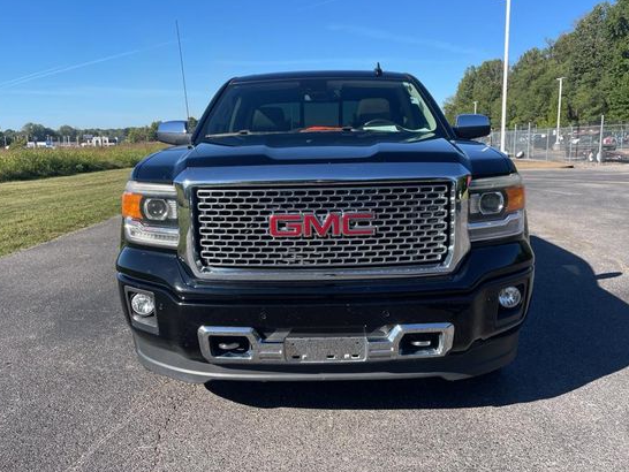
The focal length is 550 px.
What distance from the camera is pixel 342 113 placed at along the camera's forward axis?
4113 millimetres

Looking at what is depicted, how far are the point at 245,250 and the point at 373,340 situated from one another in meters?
0.72

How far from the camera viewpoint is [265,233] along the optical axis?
2532 millimetres

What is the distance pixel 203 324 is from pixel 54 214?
9.53 meters

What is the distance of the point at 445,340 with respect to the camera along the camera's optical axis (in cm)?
252

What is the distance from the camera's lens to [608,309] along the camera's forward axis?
4.50 metres

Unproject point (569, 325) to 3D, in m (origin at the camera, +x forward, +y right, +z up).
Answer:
(4.15, 1.93, -0.68)

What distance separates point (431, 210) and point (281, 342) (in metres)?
0.92

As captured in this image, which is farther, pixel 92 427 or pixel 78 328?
pixel 78 328

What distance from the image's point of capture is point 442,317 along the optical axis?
8.19ft

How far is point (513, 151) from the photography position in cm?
4124

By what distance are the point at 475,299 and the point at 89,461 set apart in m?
1.93

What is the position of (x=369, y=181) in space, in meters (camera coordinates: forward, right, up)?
(2.46, 0.25, 0.25)

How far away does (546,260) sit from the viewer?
6.26 meters

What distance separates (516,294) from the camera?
2.69 m

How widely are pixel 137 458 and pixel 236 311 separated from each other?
33.0 inches

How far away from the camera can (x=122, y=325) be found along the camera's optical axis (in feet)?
14.3

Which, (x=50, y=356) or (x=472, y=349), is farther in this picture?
(x=50, y=356)

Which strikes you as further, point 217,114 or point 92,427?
point 217,114

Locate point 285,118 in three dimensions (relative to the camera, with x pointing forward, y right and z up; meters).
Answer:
(4.05, -0.22, 0.88)

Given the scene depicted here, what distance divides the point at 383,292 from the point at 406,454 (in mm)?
764
